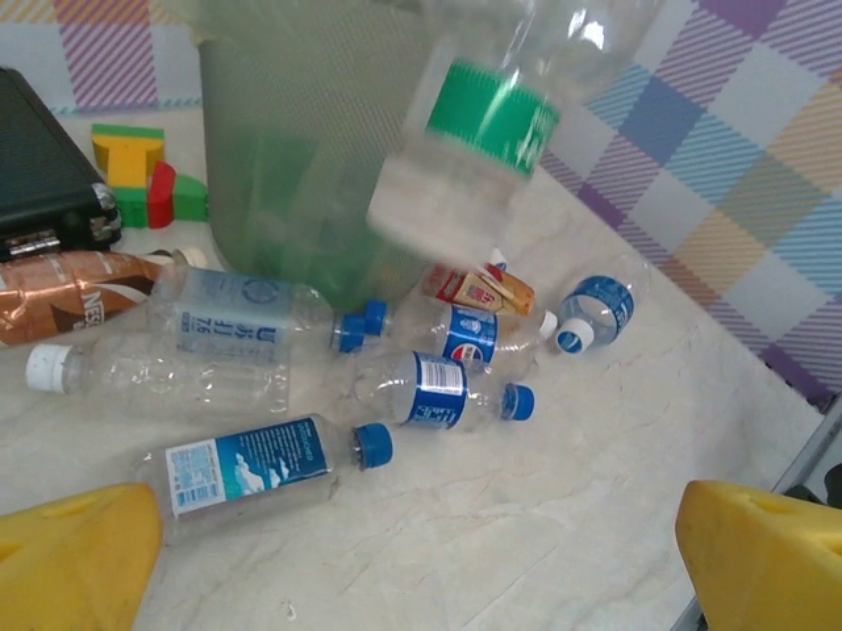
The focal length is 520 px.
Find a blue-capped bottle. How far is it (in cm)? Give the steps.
Pixel: (597, 309)
Edge pixels: (579, 284), (625, 326)
Size in the image = √((625 - 579)² + (326 - 284)²) = 62 px
Real size ≈ 6.0 cm
Distance = focal length · real size / size in the image = 520 · 6.0 / 62 = 50.3 cm
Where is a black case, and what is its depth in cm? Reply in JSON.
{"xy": [57, 203], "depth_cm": 38.4}
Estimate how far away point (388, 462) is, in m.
0.367
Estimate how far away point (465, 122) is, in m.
0.132
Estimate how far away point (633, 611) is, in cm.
37.5
